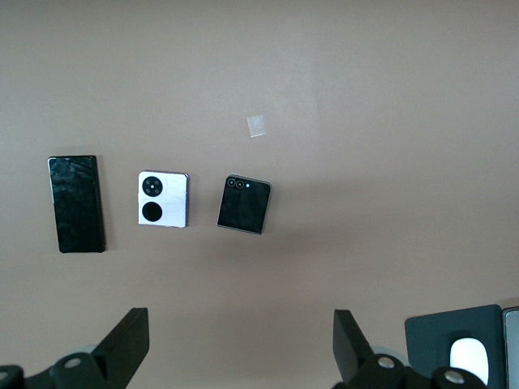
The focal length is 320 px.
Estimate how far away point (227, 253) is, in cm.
51.7
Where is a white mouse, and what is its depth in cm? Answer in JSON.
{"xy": [466, 356], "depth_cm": 52.9}
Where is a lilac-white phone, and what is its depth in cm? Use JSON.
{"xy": [163, 200], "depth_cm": 48.6}
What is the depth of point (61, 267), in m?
0.524
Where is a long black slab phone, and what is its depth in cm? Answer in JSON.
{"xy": [77, 205], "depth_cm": 49.5}
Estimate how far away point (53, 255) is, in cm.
52.1
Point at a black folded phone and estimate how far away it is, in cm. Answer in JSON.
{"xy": [244, 205], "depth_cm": 49.0}
